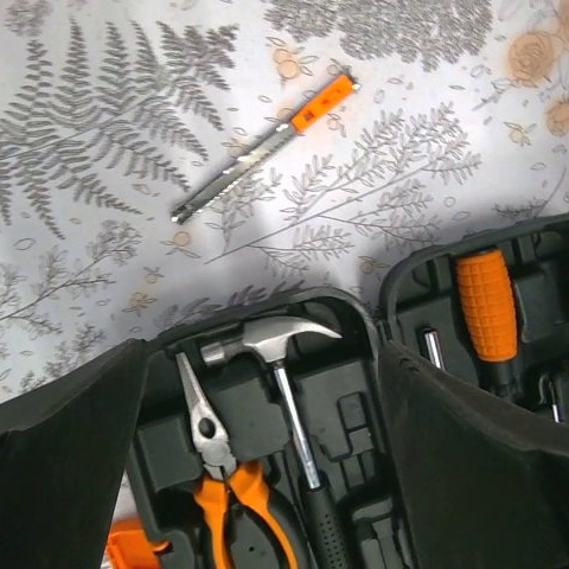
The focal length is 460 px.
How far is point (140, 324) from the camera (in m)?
0.26
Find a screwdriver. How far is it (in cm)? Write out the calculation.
Location: (486, 295)
Edges: (468, 329), (516, 321)
Apparent span = sqrt((516 - 468)^2 + (329 - 321)^2) = 49 px
Real span: about 2.6 cm
Distance from the camera = focal length * real span / apparent span = 460 * 2.6 / 49 = 24.4 cm
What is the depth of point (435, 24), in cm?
25.2
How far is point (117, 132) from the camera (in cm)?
24.1
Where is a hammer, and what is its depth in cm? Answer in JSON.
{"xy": [264, 337], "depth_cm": 24.1}
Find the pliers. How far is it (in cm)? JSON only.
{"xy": [225, 474], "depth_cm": 25.4}
